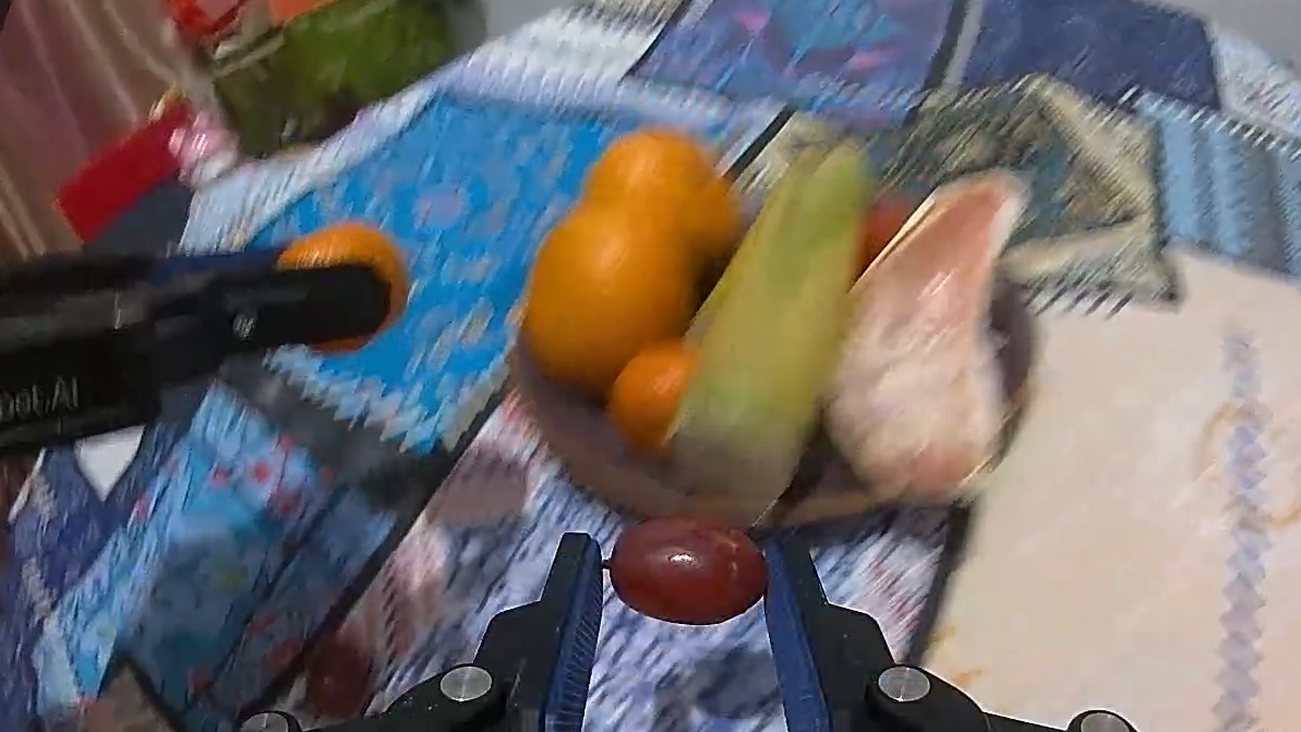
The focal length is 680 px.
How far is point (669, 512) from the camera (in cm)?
18.1
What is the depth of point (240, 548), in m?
0.222
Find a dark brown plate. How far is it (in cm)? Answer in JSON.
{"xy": [631, 481], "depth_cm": 19.0}
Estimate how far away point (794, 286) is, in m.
0.176
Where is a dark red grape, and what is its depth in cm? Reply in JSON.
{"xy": [674, 570], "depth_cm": 11.5}
